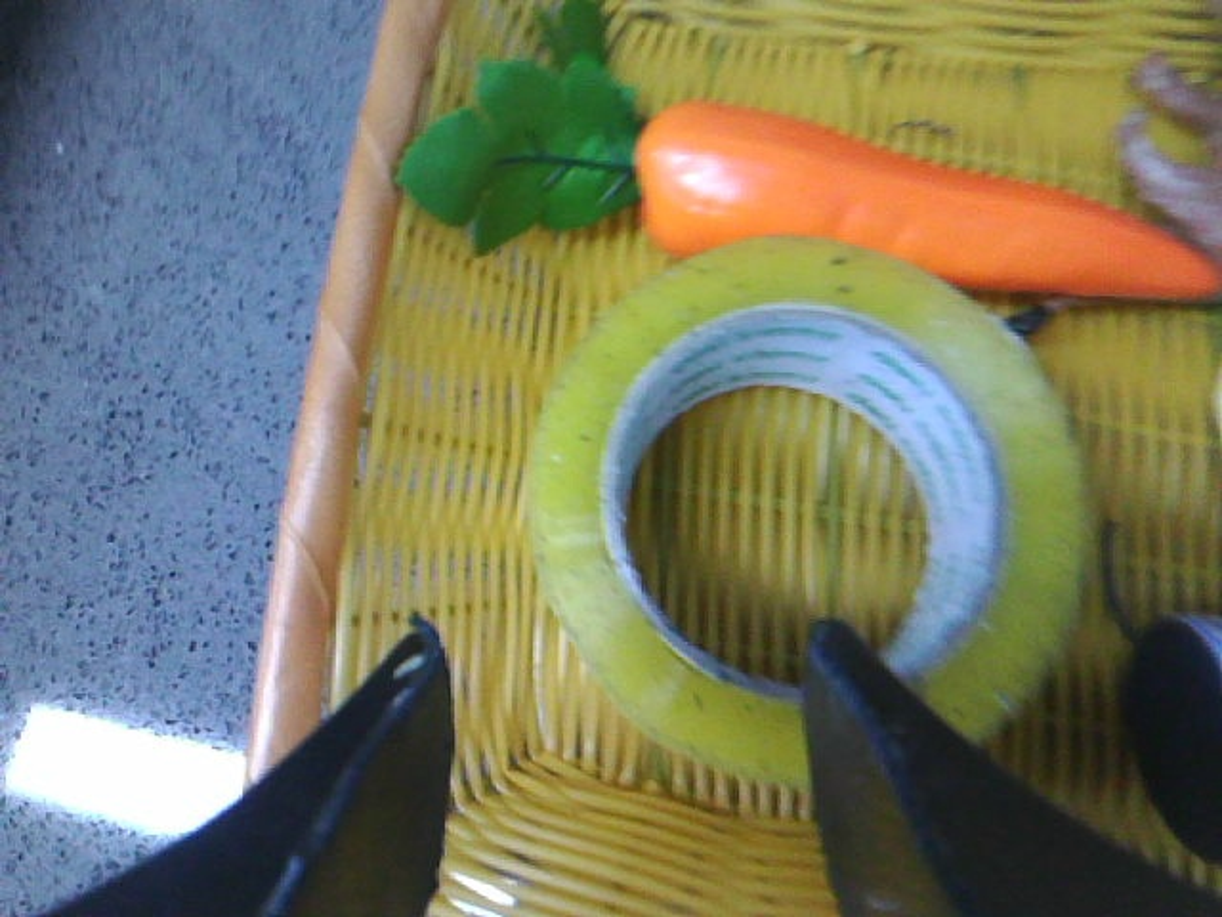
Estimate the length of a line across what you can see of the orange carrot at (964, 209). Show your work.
Actual size ≈ 13.1 cm
Endpoints: (635, 171), (1170, 233)
Size in the image = √((1170 − 635)² + (233 − 171)²) = 539 px
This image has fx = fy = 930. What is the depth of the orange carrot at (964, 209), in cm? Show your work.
Depth = focal length × actual size / size in the image = 930 × 13.1 / 539 = 22.6 cm
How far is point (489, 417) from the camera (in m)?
0.23
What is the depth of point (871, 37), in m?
0.28
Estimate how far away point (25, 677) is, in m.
0.25
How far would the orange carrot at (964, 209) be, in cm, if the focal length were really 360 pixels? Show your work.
Depth = focal length × actual size / size in the image = 360 × 13.1 / 539 = 8.7 cm
